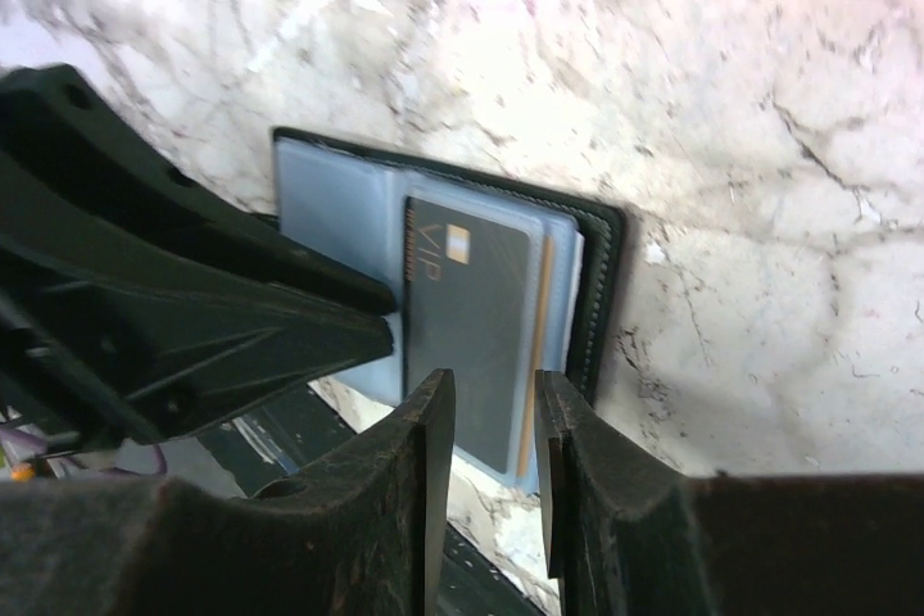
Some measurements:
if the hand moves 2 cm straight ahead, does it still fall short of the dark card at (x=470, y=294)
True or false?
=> True
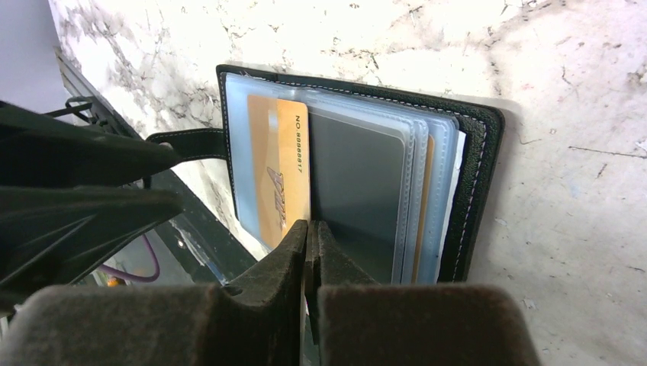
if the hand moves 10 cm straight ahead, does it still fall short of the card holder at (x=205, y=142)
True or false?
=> False
